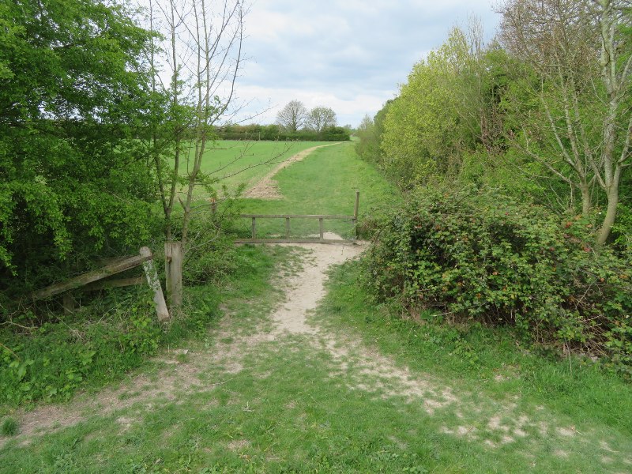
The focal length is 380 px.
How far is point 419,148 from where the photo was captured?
62.6ft

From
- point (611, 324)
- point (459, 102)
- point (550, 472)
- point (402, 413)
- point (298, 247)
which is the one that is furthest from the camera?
point (459, 102)

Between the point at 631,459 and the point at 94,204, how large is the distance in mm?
7193

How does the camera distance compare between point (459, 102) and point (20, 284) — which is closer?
point (20, 284)

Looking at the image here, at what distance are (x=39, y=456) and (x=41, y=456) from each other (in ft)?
0.07

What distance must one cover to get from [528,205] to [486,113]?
27.9ft

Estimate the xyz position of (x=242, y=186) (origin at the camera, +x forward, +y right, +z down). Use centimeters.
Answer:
(850, -165, -112)

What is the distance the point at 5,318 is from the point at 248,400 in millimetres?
4447

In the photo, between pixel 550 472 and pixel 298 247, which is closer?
pixel 550 472

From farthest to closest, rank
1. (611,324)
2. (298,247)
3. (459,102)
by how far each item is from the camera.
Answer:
(459,102)
(298,247)
(611,324)

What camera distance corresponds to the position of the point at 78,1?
534 centimetres

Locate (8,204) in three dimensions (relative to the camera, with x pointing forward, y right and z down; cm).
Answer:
(481, -389, -41)

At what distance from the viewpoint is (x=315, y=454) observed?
13.0ft

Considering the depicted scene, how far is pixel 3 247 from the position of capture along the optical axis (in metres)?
4.98

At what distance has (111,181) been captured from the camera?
238 inches

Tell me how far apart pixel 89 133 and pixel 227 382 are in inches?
173

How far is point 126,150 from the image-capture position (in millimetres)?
6688

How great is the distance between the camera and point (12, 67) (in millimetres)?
4703

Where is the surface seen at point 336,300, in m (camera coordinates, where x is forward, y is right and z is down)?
(8.48, 0.45, 1.42)

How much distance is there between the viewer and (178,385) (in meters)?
5.38

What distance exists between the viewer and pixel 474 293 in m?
6.27

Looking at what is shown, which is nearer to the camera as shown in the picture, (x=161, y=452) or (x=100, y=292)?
(x=161, y=452)

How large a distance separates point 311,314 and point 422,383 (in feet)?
9.93
